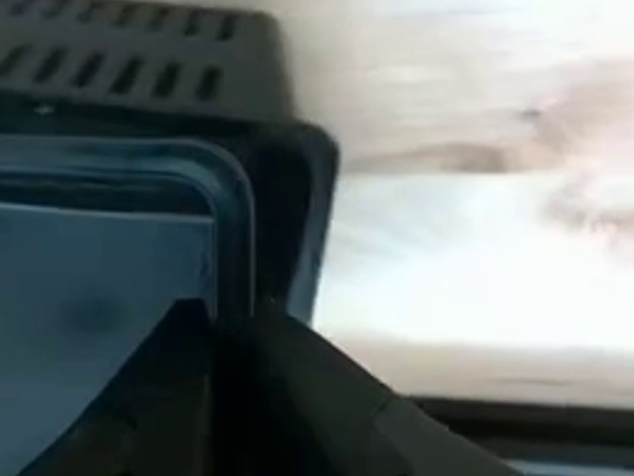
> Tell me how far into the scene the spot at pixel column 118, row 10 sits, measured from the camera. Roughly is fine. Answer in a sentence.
The camera is separated from the spot at pixel column 118, row 10 by 6 in.
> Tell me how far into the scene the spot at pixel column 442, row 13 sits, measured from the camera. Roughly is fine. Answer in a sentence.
The camera is separated from the spot at pixel column 442, row 13 by 7 in.
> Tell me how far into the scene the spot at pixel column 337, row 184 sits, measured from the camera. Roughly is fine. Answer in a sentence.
The camera is separated from the spot at pixel column 337, row 184 by 8 in.
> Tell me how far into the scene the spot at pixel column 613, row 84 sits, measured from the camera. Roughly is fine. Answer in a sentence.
The camera is separated from the spot at pixel column 613, row 84 by 7 in.
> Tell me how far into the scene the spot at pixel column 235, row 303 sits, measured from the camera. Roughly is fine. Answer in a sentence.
The camera is separated from the spot at pixel column 235, row 303 by 4 in.
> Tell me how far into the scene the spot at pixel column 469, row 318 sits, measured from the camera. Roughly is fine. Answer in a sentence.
The camera is separated from the spot at pixel column 469, row 318 by 9 in.
